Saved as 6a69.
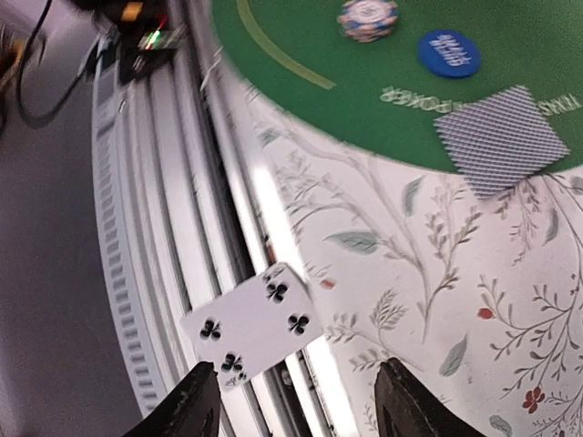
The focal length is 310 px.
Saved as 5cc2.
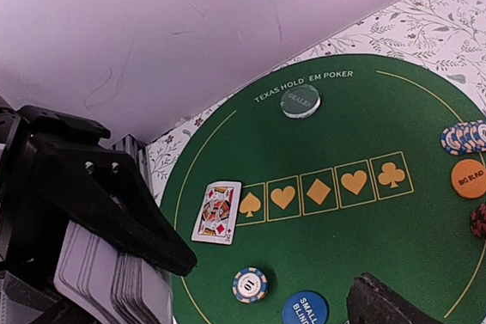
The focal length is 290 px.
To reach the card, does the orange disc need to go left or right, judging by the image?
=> left
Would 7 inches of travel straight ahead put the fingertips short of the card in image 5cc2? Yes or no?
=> yes
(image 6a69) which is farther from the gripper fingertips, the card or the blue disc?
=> the blue disc
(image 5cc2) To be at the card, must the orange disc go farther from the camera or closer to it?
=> farther
